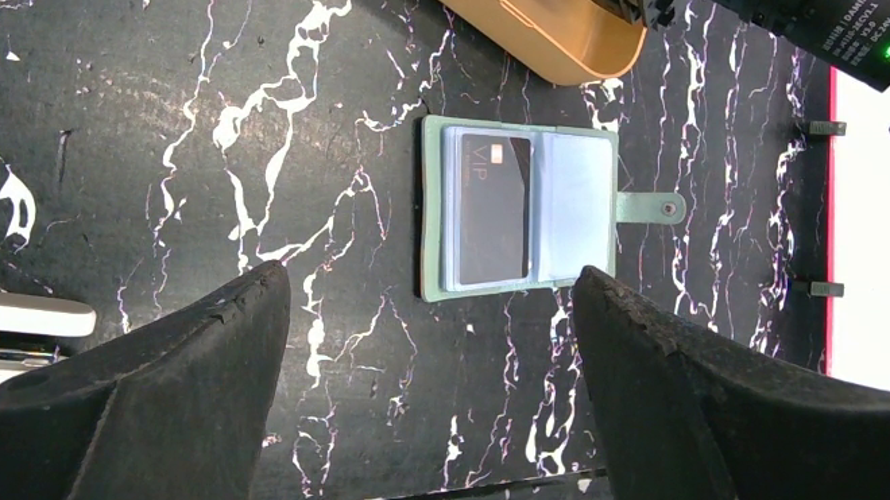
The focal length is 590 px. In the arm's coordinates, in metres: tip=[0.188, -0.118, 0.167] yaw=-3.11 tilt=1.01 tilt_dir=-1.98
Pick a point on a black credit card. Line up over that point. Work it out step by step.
Black credit card: at (494, 162)
Where the gripper would land: (251, 244)
Offset right in the image ≈ 0.137 m
Offset up in the image ≈ 0.044 m
Image right, in the arm's axes = (cos(yaw), sin(yaw)) = (cos(-3.11), sin(-3.11)) = (-1.000, -0.032)
Image up, in the arm's axes = (-sin(yaw), cos(yaw)) = (0.032, -1.000)
Move = offset right * image right + offset up * image up = 0.137 * (-1.000, -0.032) + 0.044 * (0.032, -1.000) = (-0.136, -0.048) m
Goal = tip + move = (0.188, -0.118) + (-0.136, -0.048) = (0.052, -0.166) m
Distance to move = sqrt((-0.136)^2 + (-0.048)^2) = 0.144 m
Lined up before the move (within 0.02 m)? 0.144 >= 0.02, so no
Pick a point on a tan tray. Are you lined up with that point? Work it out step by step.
Tan tray: at (585, 37)
Where the gripper would land: (251, 244)
Offset right in the image ≈ 0.217 m
Offset up in the image ≈ 0.131 m
Image right, in the arm's axes = (cos(yaw), sin(yaw)) = (cos(-3.11), sin(-3.11)) = (-1.000, -0.032)
Image up, in the arm's axes = (-sin(yaw), cos(yaw)) = (0.032, -1.000)
Move = offset right * image right + offset up * image up = 0.217 * (-1.000, -0.032) + 0.131 * (0.032, -1.000) = (-0.213, -0.138) m
Goal = tip + move = (0.188, -0.118) + (-0.213, -0.138) = (-0.025, -0.256) m
Distance to move = sqrt((-0.213)^2 + (-0.138)^2) = 0.254 m
Lined up (within 0.02 m)? 0.254 >= 0.02, so no
